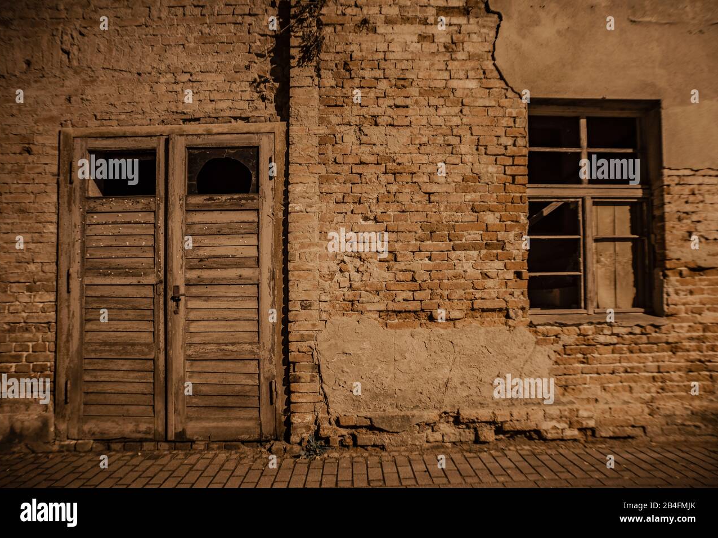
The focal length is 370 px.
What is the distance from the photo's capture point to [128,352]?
11.6ft

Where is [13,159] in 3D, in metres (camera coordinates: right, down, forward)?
(-3.37, -1.07, 3.59)

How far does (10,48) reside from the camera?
362cm

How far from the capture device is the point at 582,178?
12.4ft

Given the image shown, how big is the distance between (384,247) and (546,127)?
2.15 m

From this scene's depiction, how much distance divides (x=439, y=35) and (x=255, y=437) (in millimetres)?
4121

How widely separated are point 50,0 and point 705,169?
6592mm

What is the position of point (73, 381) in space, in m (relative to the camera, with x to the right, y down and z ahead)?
(-2.73, 1.08, 3.52)

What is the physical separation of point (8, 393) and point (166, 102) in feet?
10.3

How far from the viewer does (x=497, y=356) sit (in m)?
3.44

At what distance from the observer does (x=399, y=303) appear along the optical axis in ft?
11.2

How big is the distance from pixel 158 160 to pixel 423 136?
2.55 m

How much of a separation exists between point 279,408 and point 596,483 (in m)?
2.66

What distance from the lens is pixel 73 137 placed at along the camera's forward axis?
11.8 feet

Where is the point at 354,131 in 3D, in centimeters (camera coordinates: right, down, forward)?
(-4, -128, 345)

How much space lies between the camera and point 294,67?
136 inches

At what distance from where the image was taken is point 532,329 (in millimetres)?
3486

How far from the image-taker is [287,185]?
352 centimetres
